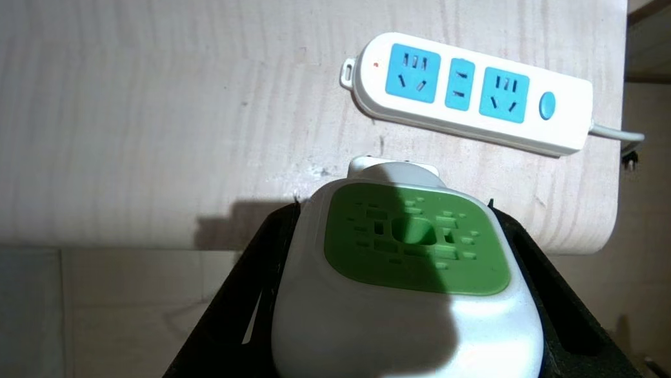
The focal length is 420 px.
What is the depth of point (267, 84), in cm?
28.2
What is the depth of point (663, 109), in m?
1.104
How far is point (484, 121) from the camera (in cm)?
28.0
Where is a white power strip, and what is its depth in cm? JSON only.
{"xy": [466, 92], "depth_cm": 27.5}
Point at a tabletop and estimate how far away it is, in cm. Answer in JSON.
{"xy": [133, 125], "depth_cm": 26.8}
